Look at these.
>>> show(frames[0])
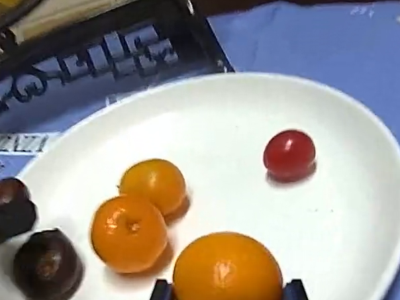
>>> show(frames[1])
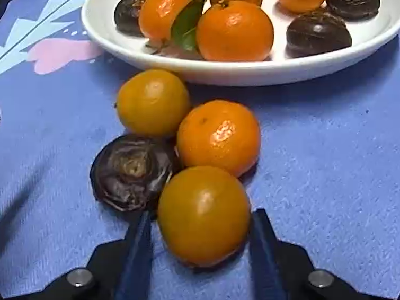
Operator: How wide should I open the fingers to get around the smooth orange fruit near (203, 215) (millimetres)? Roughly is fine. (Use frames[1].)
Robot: 34 mm.
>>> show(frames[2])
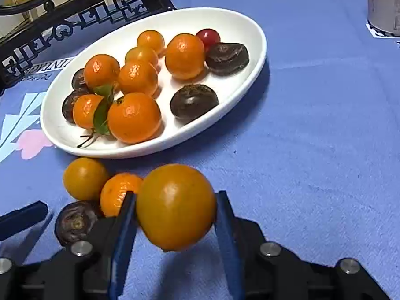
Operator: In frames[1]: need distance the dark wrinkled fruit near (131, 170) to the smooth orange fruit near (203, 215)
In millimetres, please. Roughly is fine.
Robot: 44 mm.
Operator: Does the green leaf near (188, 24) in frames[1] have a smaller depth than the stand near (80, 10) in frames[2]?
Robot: Yes.
